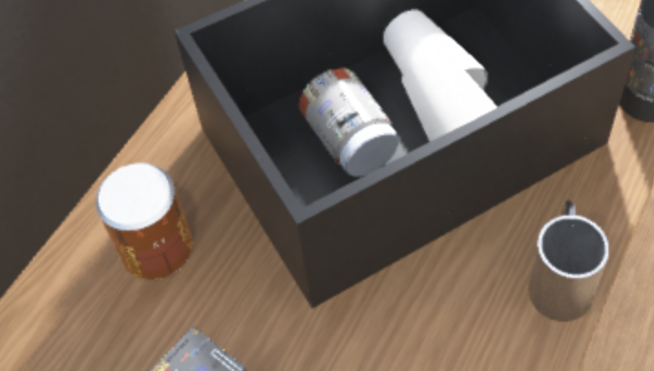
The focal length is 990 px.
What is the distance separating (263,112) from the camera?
3.774 feet

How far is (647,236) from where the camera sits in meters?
1.973

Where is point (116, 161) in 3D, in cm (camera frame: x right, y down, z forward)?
(-23.1, -2.8, 113.1)

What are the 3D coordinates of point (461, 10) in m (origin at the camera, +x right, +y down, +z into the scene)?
(0.165, -0.216, 1.206)

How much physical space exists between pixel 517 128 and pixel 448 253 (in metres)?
0.162

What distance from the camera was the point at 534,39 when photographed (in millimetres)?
1118

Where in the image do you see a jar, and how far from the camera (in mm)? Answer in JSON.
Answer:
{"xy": [348, 121], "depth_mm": 1048}

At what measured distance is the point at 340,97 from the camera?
106.3 centimetres

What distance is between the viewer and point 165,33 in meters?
1.530

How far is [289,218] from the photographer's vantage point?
0.898 metres

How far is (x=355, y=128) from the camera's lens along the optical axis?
1043 millimetres

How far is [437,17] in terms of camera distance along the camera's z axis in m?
1.193

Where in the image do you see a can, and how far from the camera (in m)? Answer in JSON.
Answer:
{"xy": [145, 220], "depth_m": 0.959}

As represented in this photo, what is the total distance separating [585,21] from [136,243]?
0.499 metres
